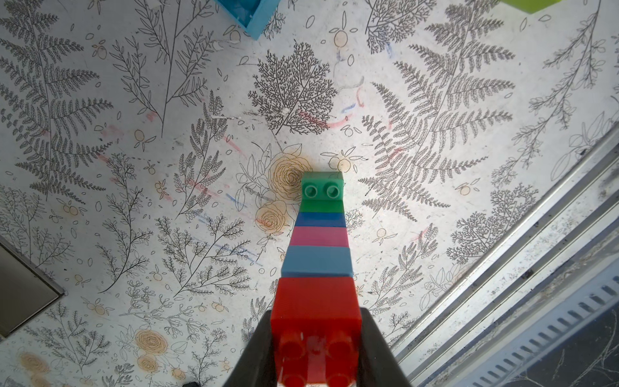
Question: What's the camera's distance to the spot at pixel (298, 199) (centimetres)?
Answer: Roughly 18.7 cm from the viewpoint.

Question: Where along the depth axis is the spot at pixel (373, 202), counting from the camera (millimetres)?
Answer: The spot at pixel (373, 202) sits about 184 mm away.

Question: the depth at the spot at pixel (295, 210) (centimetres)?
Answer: Maybe 19.1 cm.

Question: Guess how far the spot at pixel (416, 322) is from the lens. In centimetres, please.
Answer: Depth: 22.6 cm.

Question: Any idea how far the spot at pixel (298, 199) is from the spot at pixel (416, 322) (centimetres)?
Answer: 17.4 cm or so.

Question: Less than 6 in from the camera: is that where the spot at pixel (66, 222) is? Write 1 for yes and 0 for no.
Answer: 0

